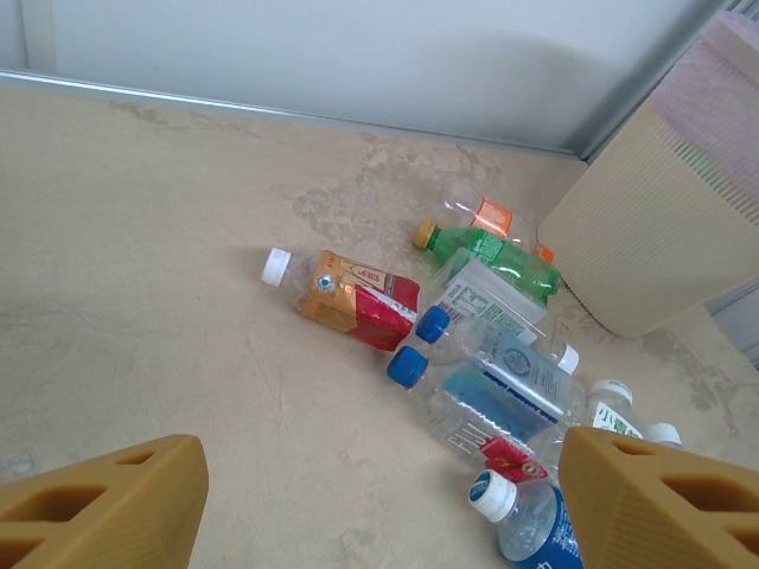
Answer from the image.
### Moving the center of a region of interest from the green bottle at <534, 275> over to the white cap at <275, 267>, is the horizontal move to the left or right?
Left

### If the white cap at <275, 267> had been mistakenly moved to exactly where the yellow cap at <425, 230> is, which way would it need to go back in the image, left or right?
Left

